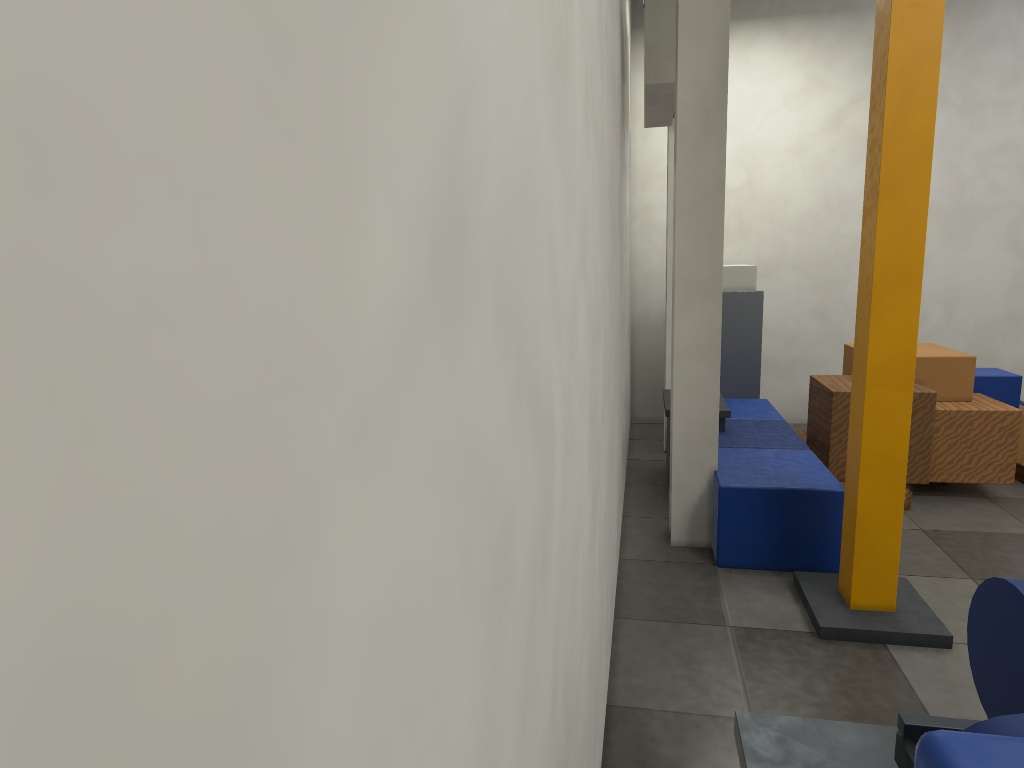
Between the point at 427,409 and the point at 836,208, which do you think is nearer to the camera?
the point at 427,409

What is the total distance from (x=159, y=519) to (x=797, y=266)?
6471 millimetres

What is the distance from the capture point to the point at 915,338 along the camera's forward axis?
8.534 ft

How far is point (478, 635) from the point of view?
512 millimetres

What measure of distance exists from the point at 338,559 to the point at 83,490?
137 mm

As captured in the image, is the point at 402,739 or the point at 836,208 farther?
the point at 836,208

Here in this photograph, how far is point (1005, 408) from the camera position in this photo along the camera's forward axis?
406.6 centimetres

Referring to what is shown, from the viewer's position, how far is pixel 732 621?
2893 millimetres

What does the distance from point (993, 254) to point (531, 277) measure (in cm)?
646.9

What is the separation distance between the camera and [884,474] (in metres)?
2.720

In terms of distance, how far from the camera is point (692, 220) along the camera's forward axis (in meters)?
3.330

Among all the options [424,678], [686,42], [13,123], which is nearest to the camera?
[13,123]

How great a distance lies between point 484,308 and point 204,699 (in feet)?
1.225

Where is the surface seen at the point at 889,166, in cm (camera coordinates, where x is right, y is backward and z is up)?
(144.2, -250.8, 83.1)

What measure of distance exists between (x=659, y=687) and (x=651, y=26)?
3355 mm

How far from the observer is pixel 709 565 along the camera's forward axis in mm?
3422

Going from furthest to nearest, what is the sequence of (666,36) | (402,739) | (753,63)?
(753,63) → (666,36) → (402,739)

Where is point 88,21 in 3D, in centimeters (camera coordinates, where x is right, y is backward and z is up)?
(-9.7, -15.0, 8.3)

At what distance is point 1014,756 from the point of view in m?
0.730

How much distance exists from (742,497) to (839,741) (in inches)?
86.56

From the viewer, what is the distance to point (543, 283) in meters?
0.833

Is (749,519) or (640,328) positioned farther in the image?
(640,328)

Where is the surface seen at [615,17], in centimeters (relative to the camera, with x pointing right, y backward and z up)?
(44.0, -278.9, 155.7)
